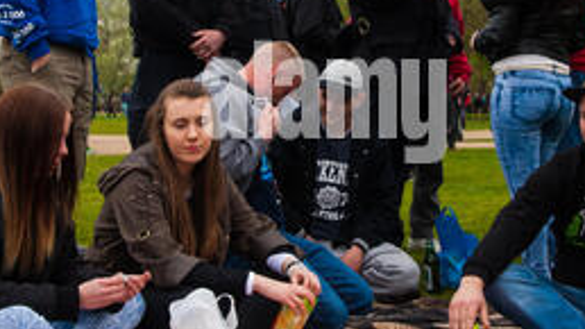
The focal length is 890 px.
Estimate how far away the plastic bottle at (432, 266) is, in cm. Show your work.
Endpoints: (429, 241), (432, 293)
Physical size ≈ 29.8 cm
Apparent size = √((432 − 429)² + (293 − 241)²) = 52 px
Depth = focal length × physical size ÷ apparent size = 890 × 29.8 ÷ 52 = 510.0 cm
